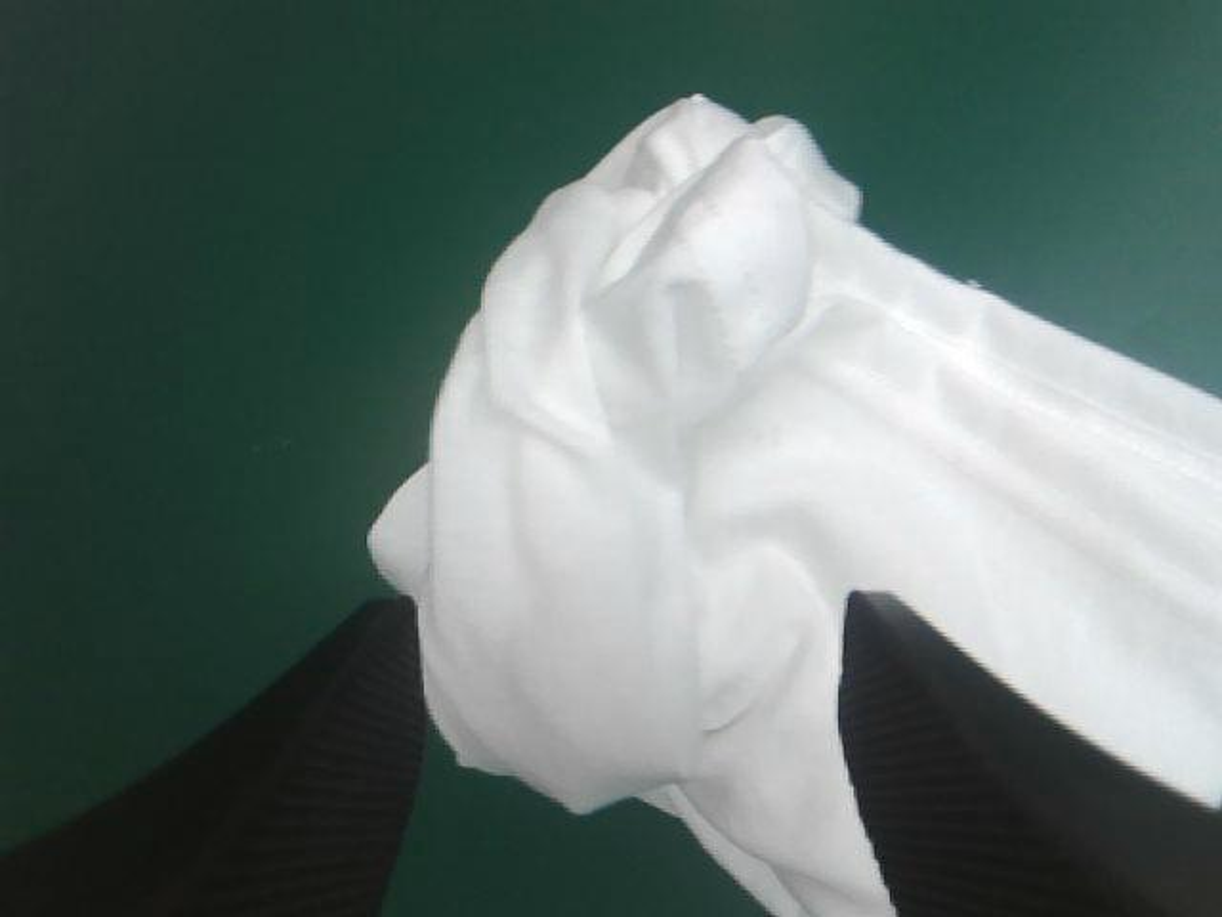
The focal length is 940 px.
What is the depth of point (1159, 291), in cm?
21.3
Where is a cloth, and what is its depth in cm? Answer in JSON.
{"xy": [722, 415], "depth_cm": 22.4}
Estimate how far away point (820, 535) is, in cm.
21.7
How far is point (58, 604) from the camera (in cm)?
34.2
